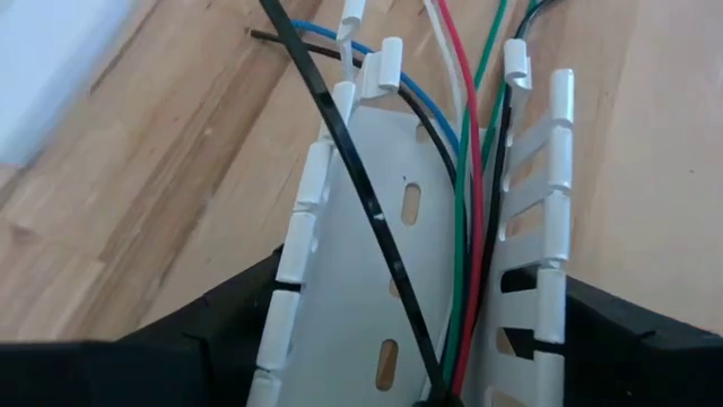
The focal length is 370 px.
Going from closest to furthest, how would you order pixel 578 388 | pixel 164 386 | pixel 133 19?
1. pixel 164 386
2. pixel 578 388
3. pixel 133 19

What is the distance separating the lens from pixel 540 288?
76 mm

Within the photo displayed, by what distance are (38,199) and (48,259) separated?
14 mm

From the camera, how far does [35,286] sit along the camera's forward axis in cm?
7.9

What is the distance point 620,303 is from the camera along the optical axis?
0.07 m

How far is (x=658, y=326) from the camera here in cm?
6.3

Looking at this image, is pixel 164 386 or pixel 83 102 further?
pixel 83 102

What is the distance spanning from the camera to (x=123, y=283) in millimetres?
80

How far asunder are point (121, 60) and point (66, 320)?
0.206ft

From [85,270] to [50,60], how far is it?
0.05 meters

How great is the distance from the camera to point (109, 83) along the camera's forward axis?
88 millimetres

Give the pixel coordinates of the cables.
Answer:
[463,226]

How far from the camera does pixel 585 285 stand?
3.12 inches

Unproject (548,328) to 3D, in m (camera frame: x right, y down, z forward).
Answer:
(0.037, 0.024, 0.073)

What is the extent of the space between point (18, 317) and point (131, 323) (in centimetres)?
2.4

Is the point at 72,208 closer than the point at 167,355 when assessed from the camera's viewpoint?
No

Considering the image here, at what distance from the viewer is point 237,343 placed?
0.225ft

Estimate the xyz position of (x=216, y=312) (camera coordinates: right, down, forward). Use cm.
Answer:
(-2.7, 1.9, 6.7)
